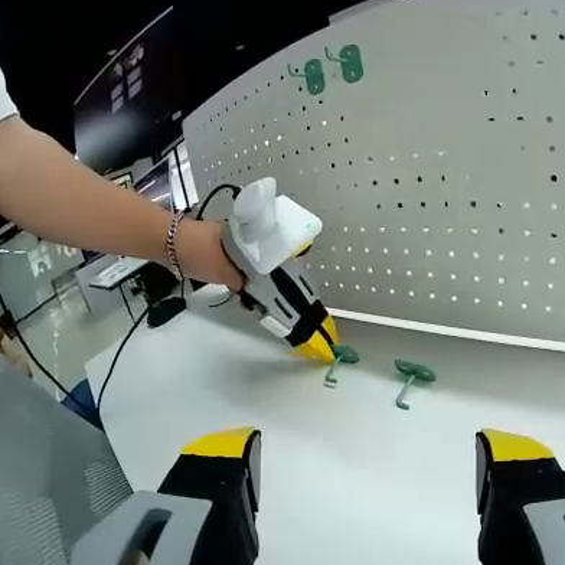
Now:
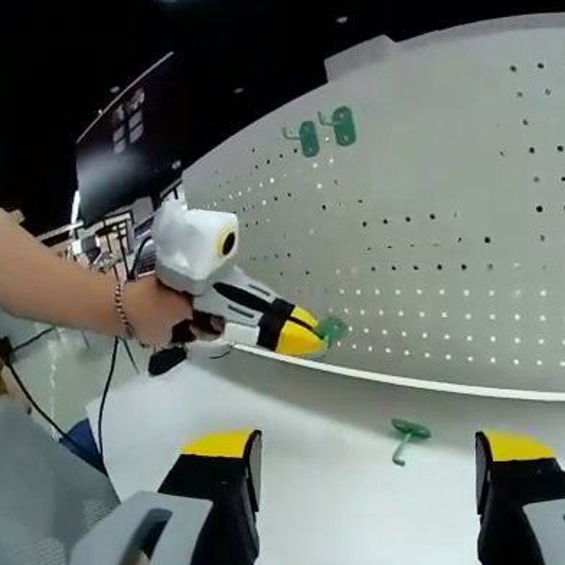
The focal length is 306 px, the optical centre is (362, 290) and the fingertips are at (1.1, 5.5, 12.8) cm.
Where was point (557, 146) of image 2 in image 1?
out of view
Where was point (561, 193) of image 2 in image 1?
out of view
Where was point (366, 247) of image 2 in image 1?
[370, 184]
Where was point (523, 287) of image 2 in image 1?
[533, 229]
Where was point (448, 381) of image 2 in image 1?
[455, 325]
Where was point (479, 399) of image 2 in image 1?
[485, 345]
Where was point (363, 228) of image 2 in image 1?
[368, 164]
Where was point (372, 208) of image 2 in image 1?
[376, 145]
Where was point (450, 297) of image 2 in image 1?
[456, 236]
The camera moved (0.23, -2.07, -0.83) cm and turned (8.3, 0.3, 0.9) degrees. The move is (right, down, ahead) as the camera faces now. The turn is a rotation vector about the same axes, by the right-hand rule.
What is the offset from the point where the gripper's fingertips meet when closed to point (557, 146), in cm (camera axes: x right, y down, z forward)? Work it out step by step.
Same point in image 1: out of view, so can't triangulate
Estimated depth ≈ 19.8 cm
Right of the camera ≈ 16.3 cm
Down from the camera ≈ -12.2 cm
From the fingertips = (right, down, depth) − fingertips = (16.3, -12.2, 19.8) − (1.1, 5.5, 12.8) = (15.2, -17.7, 7.0) cm
Would the fingertips close on that exact spot? no
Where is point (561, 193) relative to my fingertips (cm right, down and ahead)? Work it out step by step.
Same point in image 1: out of view, so can't triangulate
Estimated depth ≈ 21.1 cm
Right of the camera ≈ 16.9 cm
Down from the camera ≈ -8.3 cm
From the fingertips = (right, down, depth) − fingertips = (16.9, -8.3, 21.1) − (1.1, 5.5, 12.8) = (15.8, -13.8, 8.3) cm
Would the fingertips close on that exact spot? no
